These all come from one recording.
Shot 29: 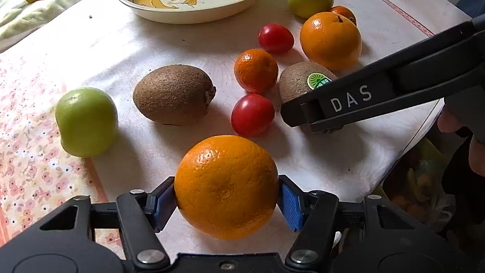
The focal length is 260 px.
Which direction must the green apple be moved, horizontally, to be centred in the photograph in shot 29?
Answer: Right
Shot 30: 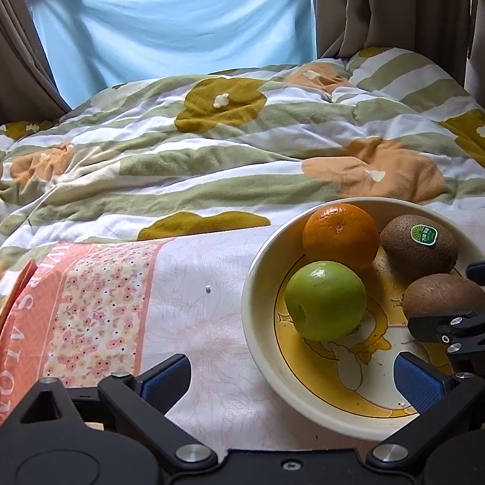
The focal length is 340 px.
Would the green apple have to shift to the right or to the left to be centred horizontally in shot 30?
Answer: Left
